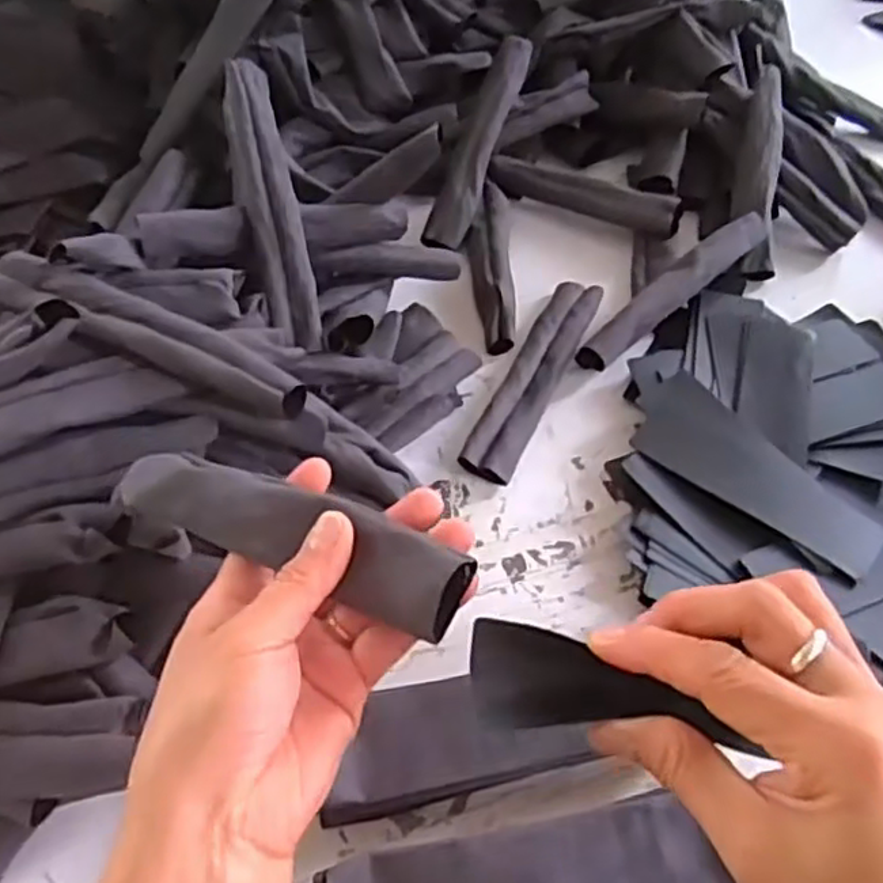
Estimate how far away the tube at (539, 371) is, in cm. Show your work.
Opposite edges: (579, 283), (479, 476)
Real span ~ 14.9 cm
Span in the image = sqrt((579 - 479)**2 + (476 - 283)**2) = 217 px
Focal length ~ 830 px
Distance from the camera = focal length * real span / span in the image = 830 * 14.9 / 217 = 57.0 cm
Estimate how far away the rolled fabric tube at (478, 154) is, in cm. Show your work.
Opposite edges: (518, 36), (440, 247)
Real span ~ 18.4 cm
Span in the image = sqrt((518 - 440)**2 + (247 - 36)**2) = 225 px
Distance from the camera = focal length * real span / span in the image = 830 * 18.4 / 225 = 67.9 cm
